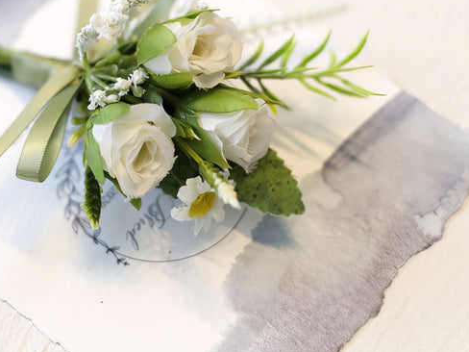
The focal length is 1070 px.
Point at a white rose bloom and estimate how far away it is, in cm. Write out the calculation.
Location: (201, 50)
Edges: (147, 67), (238, 37)
Size in pixels = √((238 - 147)² + (67 - 37)²) = 96 px
Physical size ≈ 2.6 cm
Distance = focal length · physical size / size in pixels = 1070 · 2.6 / 96 = 29.0 cm
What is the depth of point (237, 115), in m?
0.284
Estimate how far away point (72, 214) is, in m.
0.326
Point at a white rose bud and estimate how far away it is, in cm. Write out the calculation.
Location: (137, 147)
Edges: (130, 197), (144, 103)
Size in pixels = √((144 - 130)² + (197 - 103)²) = 95 px
Physical size ≈ 2.5 cm
Distance = focal length · physical size / size in pixels = 1070 · 2.5 / 95 = 28.2 cm
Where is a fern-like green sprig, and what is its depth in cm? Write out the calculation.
Location: (303, 70)
Edges: (232, 72), (366, 68)
Size in pixels = √((366 - 232)² + (72 - 68)²) = 134 px
Physical size ≈ 4.1 cm
Distance = focal length · physical size / size in pixels = 1070 · 4.1 / 134 = 32.7 cm
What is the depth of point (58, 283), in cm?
31.5
